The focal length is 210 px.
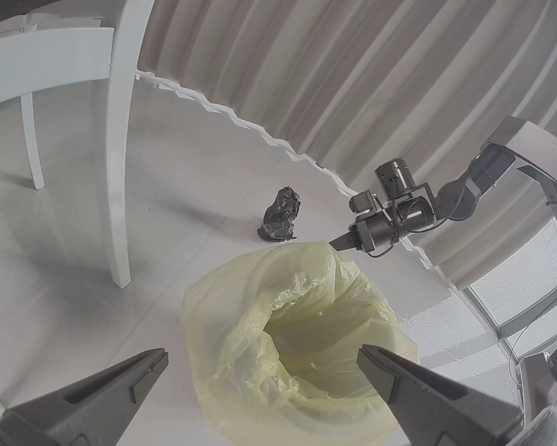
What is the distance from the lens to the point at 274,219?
1.785 feet

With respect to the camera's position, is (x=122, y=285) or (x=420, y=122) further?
(x=420, y=122)

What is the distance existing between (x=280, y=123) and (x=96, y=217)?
1.05 meters

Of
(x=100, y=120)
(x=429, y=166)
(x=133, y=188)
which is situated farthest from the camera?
(x=429, y=166)

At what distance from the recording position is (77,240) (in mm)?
324

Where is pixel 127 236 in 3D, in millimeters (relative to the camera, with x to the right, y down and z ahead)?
(-338, 23, 402)

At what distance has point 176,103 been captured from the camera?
1021 millimetres

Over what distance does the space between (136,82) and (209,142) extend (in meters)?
0.86

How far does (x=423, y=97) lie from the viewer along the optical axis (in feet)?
2.89

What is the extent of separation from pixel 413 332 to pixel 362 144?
1.00 meters

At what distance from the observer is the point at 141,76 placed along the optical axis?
1149mm

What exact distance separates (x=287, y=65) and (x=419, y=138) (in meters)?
0.82

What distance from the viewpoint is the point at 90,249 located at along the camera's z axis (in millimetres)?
330

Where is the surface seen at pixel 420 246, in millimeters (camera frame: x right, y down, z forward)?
(1012, 141, 1348)

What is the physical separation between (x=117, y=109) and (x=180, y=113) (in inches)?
39.51

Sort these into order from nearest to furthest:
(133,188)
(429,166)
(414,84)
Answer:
(133,188)
(414,84)
(429,166)

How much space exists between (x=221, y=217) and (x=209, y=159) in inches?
12.15

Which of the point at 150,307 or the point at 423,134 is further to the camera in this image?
the point at 423,134

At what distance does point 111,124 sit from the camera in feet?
0.47

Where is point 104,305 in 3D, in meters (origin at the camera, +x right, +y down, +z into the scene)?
(-0.315, 0.143, 0.284)

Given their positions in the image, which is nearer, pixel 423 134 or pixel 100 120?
pixel 100 120

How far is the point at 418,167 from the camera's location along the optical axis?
1.06 m

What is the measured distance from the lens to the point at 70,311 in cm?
23.9
